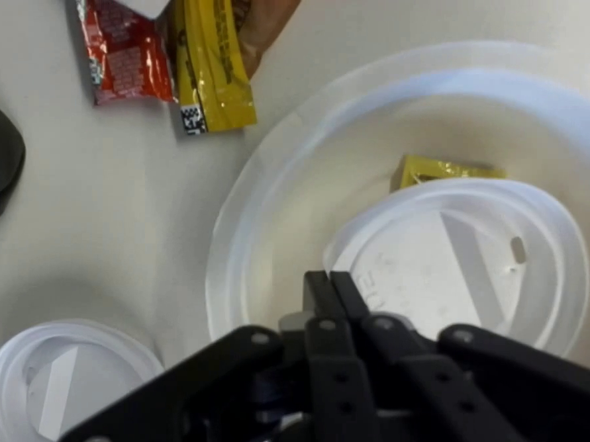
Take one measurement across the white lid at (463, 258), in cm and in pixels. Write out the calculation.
Physical size ≈ 9.8 cm
Edges: (330, 242), (589, 274)
Size in pixels = √((589 − 330)² + (274 − 242)²) = 261 px
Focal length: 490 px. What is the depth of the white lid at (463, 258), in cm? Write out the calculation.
Depth = focal length × physical size ÷ size in pixels = 490 × 9.8 ÷ 261 = 18.4 cm
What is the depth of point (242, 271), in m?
0.188
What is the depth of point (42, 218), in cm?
21.8
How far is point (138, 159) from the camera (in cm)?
20.6
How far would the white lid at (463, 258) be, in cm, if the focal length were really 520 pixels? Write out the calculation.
Depth = focal length × physical size ÷ size in pixels = 520 × 9.8 ÷ 261 = 19.5 cm
